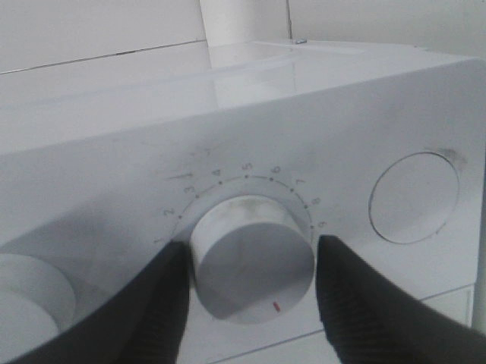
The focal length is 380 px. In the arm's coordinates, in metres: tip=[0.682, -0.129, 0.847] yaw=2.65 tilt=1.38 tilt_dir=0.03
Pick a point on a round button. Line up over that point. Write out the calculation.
Round button: pixel (414, 197)
Going straight down, the gripper lands at: (243, 266)
Offset right in the picture ≈ -0.011 m (as if seen from straight overhead; perspective puts the point's pixel right of the landing spot)
Offset up in the picture ≈ 0.004 m
Picture right, in the arm's axes = (cos(yaw), sin(yaw)) = (cos(2.65), sin(2.65)) = (-0.882, 0.472)
Picture up, in the arm's axes = (-sin(yaw), cos(yaw)) = (-0.472, -0.882)
Move = offset right × picture right + offset up × picture up = -0.011 × (-0.882, 0.472) + 0.004 × (-0.472, -0.882) = (0.008, -0.009) m
Target = tip + move = (0.682, -0.129) + (0.008, -0.009) = (0.690, -0.138) m
Length of the move = √(0.008² + (-0.009)²) = 0.012 m
Lined up to begin with (within 0.02 m)? 0.012 < 0.02, so yes
